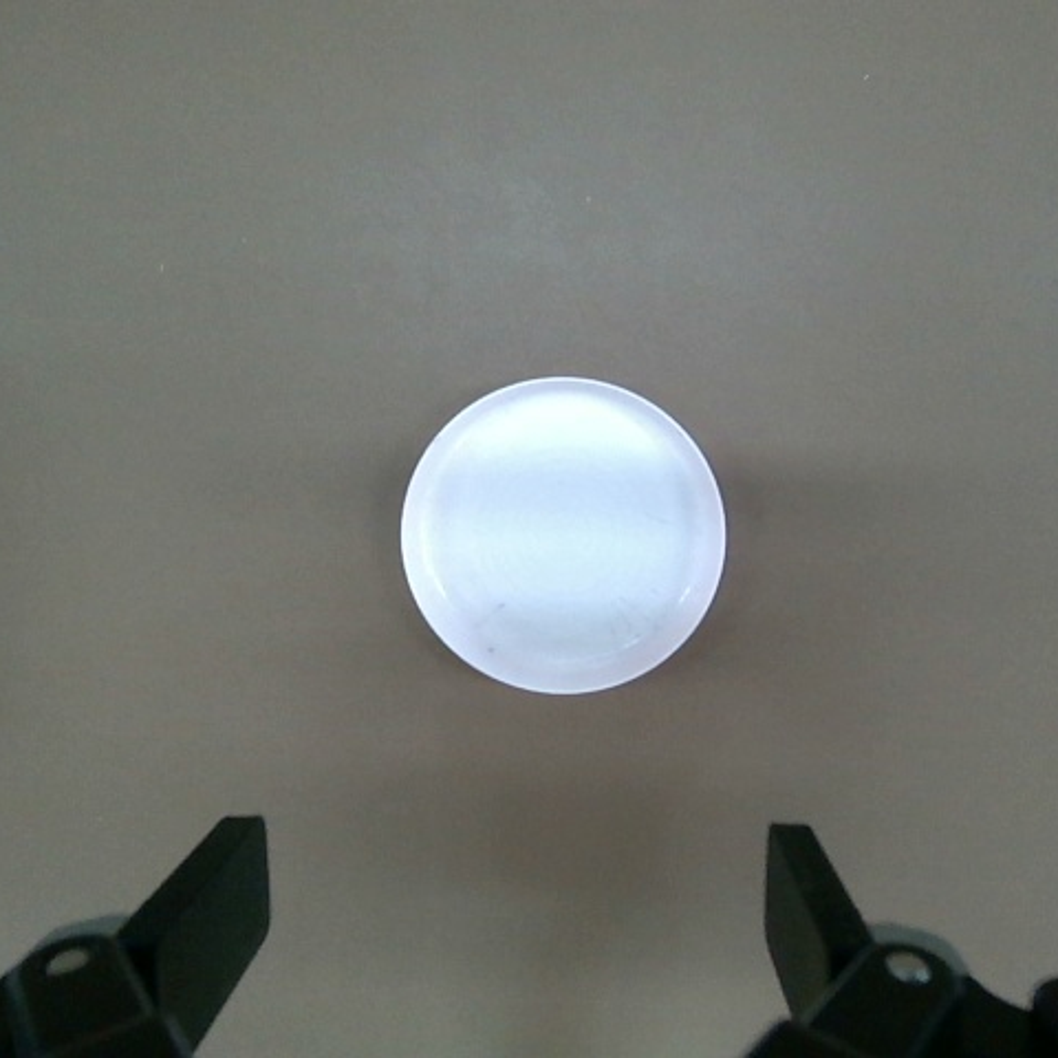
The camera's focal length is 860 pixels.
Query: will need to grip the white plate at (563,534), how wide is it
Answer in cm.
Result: roughly 18.5 centimeters
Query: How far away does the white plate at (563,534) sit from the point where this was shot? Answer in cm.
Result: 50.1 centimeters or so.
